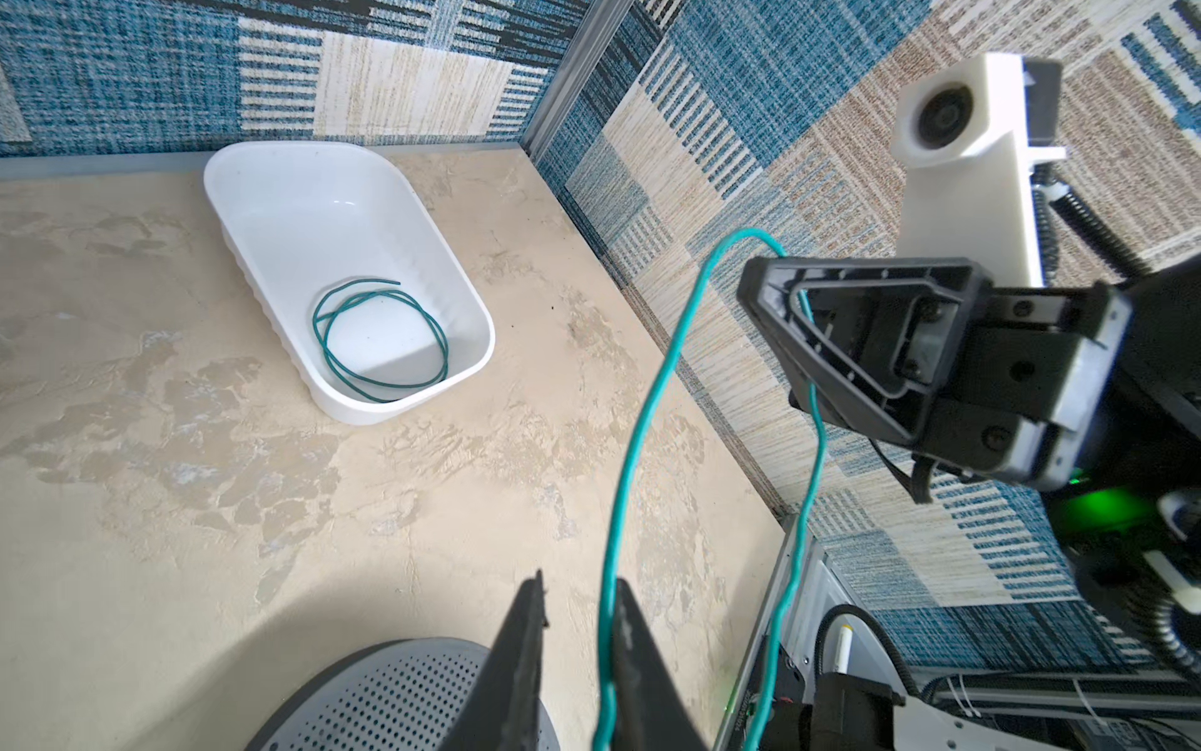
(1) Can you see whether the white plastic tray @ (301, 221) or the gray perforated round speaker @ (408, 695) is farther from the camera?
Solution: The white plastic tray
